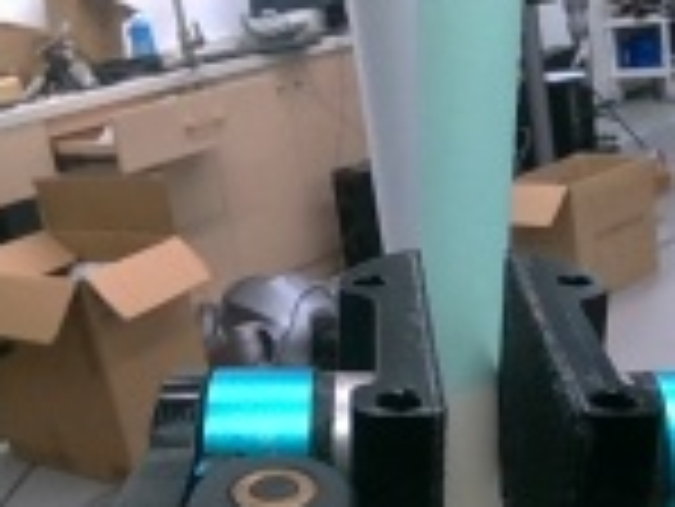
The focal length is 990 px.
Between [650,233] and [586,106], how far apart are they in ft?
2.66

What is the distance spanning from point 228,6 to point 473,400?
12.147ft

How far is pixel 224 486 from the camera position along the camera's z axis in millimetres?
69

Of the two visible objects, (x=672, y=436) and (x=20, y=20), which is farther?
(x=20, y=20)

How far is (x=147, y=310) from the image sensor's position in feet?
6.90

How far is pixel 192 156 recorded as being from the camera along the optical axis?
2.79 meters

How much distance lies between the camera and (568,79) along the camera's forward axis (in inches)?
142.76

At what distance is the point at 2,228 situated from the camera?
2.64m

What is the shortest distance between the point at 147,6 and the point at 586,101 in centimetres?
163.8

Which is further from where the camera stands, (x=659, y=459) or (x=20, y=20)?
(x=20, y=20)

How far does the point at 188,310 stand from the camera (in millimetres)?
2300

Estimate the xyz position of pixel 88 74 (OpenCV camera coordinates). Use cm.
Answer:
(-74.5, -53.4, 300.0)

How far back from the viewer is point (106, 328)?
2138 millimetres

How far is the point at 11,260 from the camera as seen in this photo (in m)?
2.38

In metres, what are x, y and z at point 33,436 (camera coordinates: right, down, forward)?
(-0.747, 0.455, 2.431)

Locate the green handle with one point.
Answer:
(473, 24)

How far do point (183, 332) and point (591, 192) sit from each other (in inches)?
49.26
